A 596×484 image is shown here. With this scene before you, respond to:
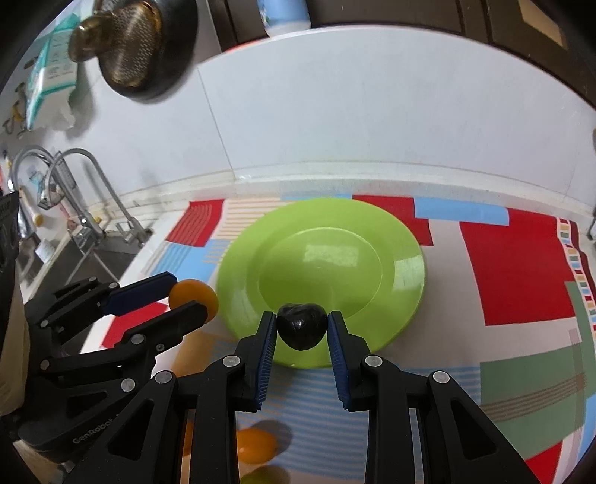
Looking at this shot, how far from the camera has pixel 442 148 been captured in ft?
0.764

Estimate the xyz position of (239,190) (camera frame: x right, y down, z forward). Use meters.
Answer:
(-0.100, -0.107, 0.351)

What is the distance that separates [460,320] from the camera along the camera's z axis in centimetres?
17.5

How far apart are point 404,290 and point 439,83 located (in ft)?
0.789

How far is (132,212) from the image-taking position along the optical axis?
46.5cm

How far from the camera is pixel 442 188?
258 mm

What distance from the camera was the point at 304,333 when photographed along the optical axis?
0.110 metres

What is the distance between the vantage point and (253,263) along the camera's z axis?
26.0 centimetres

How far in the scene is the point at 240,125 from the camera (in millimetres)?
280

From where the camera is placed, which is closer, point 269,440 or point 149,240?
point 269,440

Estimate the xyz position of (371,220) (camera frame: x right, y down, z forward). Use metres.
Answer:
(0.084, -0.043, 0.265)

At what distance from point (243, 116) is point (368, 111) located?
0.167 m

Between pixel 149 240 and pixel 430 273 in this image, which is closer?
pixel 430 273

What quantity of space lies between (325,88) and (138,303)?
0.287 m

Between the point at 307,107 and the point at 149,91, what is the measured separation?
24.8cm

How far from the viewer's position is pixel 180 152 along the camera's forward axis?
0.332 metres

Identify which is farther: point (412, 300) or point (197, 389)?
point (412, 300)

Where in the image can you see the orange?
[191, 294]
